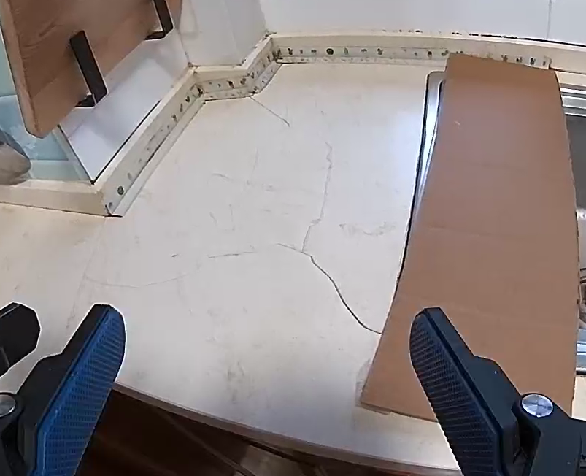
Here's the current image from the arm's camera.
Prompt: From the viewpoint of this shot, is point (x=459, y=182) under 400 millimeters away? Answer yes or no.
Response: no

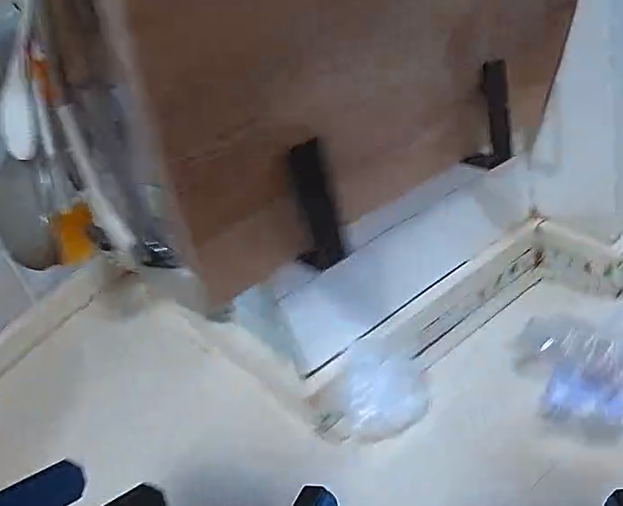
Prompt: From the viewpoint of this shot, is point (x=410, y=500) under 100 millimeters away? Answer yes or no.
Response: no

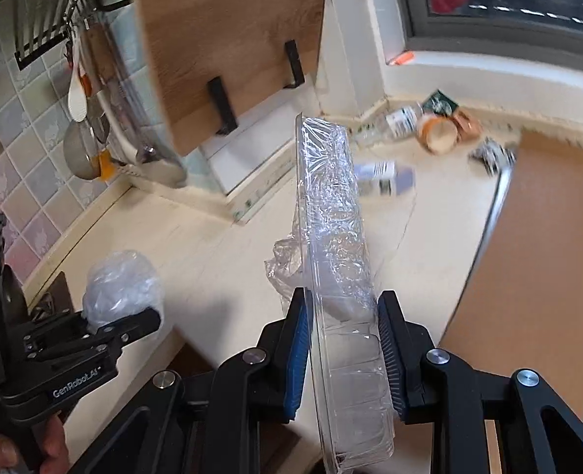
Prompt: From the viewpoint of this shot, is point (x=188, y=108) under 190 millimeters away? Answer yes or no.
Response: no

